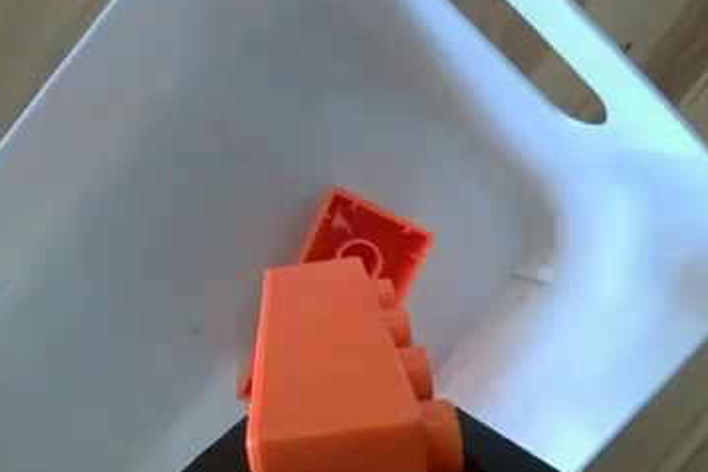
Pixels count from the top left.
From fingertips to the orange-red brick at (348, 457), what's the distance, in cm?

3.6

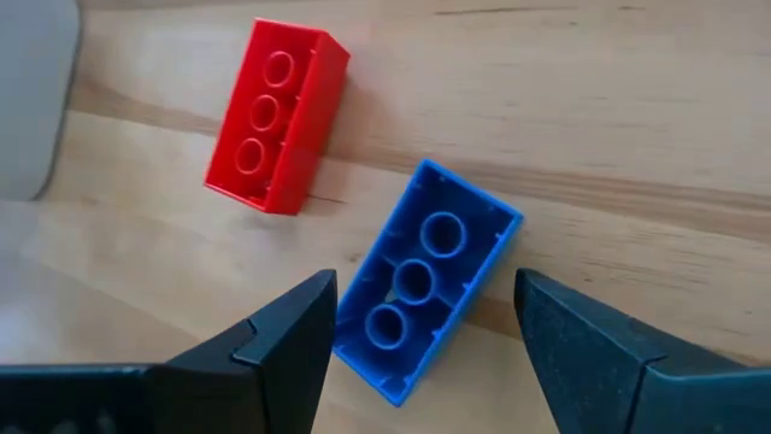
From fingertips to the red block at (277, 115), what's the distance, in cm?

7.7

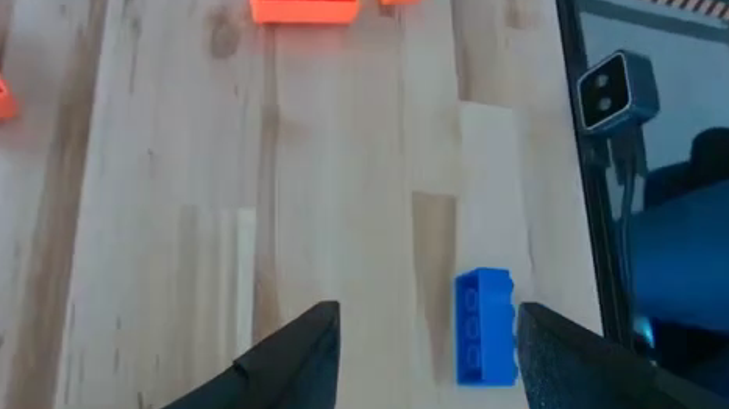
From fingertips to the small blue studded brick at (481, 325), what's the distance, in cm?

17.6

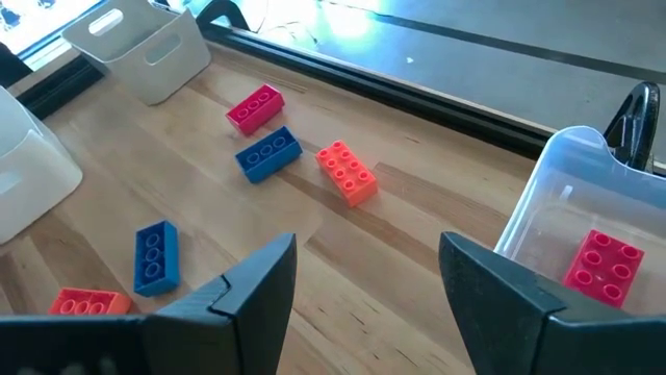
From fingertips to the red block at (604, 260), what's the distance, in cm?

20.5

